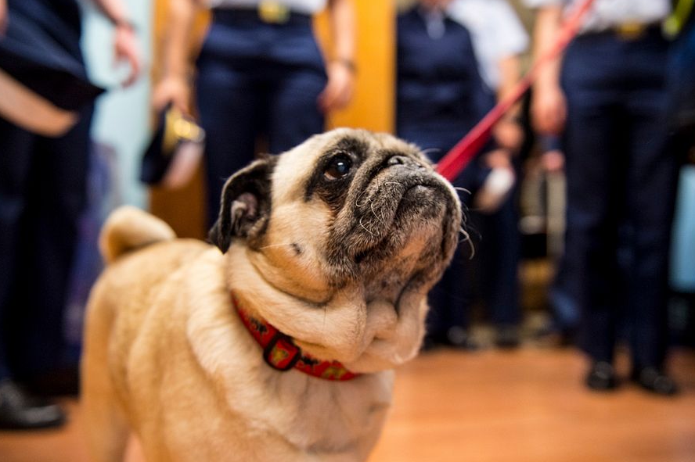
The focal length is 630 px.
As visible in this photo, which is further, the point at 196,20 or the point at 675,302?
the point at 675,302

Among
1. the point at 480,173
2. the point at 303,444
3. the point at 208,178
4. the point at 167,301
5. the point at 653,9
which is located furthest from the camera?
the point at 480,173

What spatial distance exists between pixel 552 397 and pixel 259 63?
1.86 meters

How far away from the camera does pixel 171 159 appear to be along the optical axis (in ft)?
6.36

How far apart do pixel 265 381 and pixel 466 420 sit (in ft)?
5.04

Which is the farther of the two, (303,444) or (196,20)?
(196,20)

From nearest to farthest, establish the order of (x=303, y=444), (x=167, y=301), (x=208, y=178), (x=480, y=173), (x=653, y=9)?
1. (x=303, y=444)
2. (x=167, y=301)
3. (x=208, y=178)
4. (x=653, y=9)
5. (x=480, y=173)

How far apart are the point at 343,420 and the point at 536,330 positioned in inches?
145

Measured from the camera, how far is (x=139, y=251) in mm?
1574

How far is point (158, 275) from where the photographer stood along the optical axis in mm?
1375

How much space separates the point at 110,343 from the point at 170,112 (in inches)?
35.9

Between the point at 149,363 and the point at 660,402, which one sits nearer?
the point at 149,363

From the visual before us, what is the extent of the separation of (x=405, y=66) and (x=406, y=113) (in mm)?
290

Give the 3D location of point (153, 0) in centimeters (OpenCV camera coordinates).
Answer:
(-97, -116, 319)

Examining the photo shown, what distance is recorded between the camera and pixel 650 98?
263 centimetres

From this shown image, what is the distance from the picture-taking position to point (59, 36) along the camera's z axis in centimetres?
215

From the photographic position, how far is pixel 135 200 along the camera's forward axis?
3.19 m

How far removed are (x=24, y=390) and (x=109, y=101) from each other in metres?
1.49

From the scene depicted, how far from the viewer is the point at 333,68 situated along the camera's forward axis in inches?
90.7

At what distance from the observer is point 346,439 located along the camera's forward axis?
1095 mm

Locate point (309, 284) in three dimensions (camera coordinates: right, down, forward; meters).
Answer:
(-0.06, 0.09, 1.05)

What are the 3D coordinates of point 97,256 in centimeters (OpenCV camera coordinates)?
(-118, 12, 299)

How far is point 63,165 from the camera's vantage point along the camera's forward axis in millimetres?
2448
